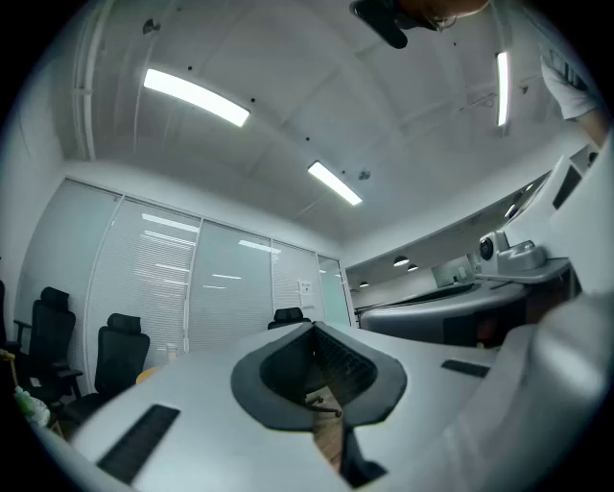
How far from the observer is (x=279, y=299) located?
2.031m

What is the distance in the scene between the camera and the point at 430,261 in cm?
560.0

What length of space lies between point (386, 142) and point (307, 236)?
2.433 metres

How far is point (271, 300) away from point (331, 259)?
1904 mm

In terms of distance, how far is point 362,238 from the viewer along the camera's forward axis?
3.524 metres

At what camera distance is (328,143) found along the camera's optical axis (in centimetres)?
221.3

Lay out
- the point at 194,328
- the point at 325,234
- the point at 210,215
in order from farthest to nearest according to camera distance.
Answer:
the point at 325,234 > the point at 210,215 > the point at 194,328

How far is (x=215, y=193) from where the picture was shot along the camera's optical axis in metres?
1.909

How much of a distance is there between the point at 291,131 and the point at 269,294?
8.382ft

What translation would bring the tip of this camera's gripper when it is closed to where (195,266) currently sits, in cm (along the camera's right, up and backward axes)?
(-131.4, -16.8, -129.4)

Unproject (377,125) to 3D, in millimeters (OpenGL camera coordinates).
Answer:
(1158, 2068, -1885)

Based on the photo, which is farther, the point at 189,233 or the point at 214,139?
the point at 214,139

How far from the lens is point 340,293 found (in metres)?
3.183

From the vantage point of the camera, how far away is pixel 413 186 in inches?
111.51

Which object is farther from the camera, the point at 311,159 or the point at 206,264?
the point at 311,159

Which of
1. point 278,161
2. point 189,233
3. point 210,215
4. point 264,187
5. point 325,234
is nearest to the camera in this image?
point 189,233

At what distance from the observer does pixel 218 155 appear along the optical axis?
205.0cm

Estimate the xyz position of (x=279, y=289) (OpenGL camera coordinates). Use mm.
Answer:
(-441, -636, -2096)

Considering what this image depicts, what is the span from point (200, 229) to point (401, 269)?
7174mm

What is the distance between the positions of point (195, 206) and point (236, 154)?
121.4cm

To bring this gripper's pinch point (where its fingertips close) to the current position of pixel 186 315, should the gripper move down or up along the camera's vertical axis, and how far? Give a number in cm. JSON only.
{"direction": "down", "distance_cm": 65.0}

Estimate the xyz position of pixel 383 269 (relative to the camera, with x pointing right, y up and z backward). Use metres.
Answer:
(3.145, -0.942, -5.709)

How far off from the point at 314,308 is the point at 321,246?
143.2 cm

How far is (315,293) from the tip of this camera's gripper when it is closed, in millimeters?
2593

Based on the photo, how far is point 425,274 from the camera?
5.753 meters

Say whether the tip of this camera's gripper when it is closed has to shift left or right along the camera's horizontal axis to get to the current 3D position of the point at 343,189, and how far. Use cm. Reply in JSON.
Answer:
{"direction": "right", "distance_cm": 54.6}
